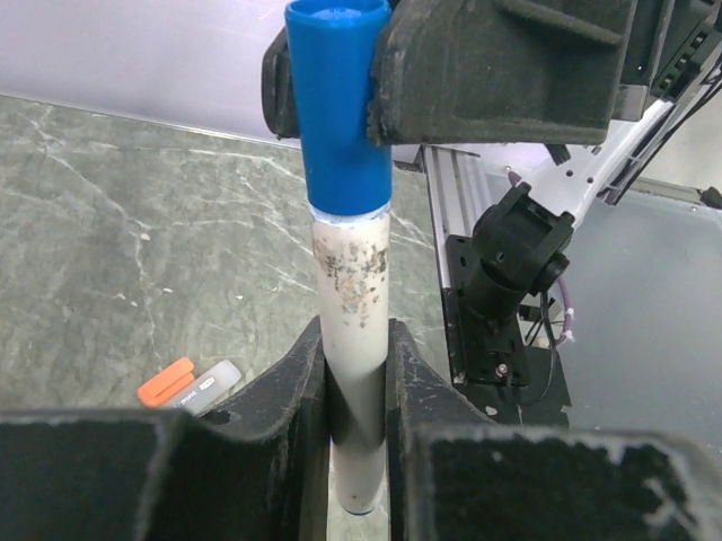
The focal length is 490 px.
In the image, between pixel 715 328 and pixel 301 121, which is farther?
pixel 715 328

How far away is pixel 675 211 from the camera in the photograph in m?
0.76

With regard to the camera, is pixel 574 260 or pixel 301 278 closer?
pixel 301 278

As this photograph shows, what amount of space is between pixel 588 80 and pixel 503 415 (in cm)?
39.6

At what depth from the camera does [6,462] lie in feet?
0.11

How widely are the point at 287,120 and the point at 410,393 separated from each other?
0.169ft

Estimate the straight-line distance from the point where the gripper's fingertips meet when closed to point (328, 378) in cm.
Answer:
4.2

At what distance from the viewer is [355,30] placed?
62 mm

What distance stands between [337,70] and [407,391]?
5.5 centimetres

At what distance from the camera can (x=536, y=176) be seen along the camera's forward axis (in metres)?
0.43

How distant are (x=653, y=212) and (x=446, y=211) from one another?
0.37m

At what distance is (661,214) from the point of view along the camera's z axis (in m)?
0.75

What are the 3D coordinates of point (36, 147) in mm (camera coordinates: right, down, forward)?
(-366, -140, 566)

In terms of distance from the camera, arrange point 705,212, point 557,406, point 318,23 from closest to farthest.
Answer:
1. point 318,23
2. point 557,406
3. point 705,212

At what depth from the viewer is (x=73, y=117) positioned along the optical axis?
61.1cm

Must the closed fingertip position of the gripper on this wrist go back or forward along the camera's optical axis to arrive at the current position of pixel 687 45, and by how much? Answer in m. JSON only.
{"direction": "forward", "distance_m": 0.067}

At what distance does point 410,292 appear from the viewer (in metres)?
0.53

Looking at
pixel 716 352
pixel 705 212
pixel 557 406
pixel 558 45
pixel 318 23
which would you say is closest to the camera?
pixel 318 23

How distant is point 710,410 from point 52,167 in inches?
30.24

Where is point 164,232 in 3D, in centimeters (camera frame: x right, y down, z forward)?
(-20.5, -3.9, 51.9)

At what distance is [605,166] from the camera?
1.325ft

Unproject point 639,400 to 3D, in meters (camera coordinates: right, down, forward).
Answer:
(0.294, 0.138, 0.495)

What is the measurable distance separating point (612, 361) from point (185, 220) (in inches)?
19.41

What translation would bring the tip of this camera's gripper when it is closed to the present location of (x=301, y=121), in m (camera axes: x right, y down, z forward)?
(-0.010, -0.041, -0.077)

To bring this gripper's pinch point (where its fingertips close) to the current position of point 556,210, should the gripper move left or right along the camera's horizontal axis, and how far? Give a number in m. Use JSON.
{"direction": "right", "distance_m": 0.171}

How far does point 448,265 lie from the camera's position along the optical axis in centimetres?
56.2

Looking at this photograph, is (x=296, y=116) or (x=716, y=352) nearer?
(x=296, y=116)
